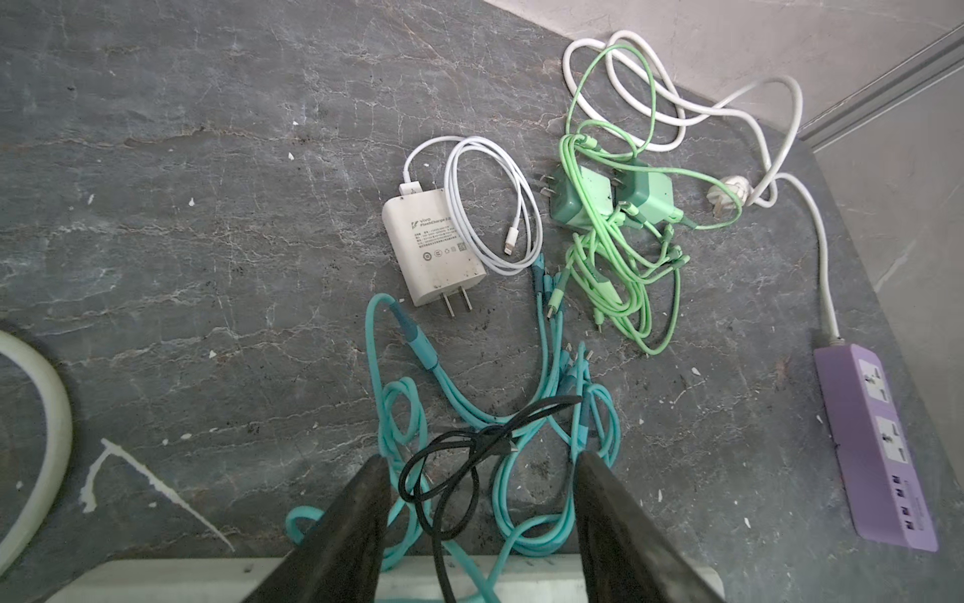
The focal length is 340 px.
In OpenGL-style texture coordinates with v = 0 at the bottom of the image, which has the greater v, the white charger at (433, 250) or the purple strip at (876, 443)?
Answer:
the white charger
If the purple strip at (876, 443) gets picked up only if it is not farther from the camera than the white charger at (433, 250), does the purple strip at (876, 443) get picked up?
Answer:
no
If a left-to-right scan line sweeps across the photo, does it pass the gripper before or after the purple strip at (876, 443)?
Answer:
before
